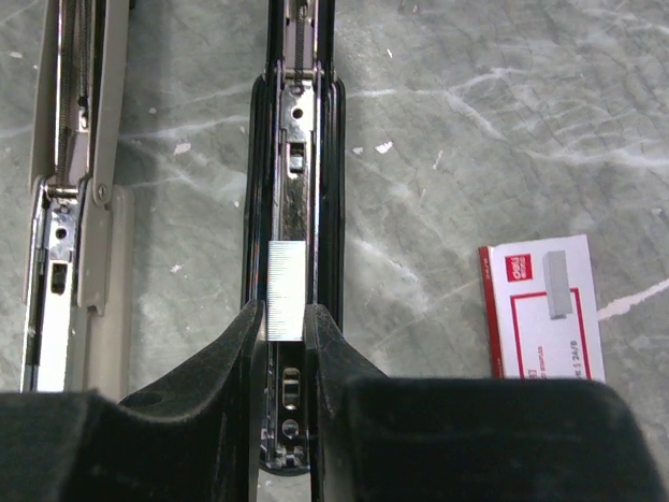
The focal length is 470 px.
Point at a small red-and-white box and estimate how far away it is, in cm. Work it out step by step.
Location: (537, 273)
Edges: (488, 320), (596, 307)
Span in the image = √((596 - 488)² + (320 - 307)²) = 109 px
True span ≈ 4.1 cm
Distance = focal length · true span / span in the image = 470 · 4.1 / 109 = 17.7 cm
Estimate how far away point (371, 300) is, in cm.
18.8
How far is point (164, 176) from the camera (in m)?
0.190
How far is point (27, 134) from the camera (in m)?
0.191
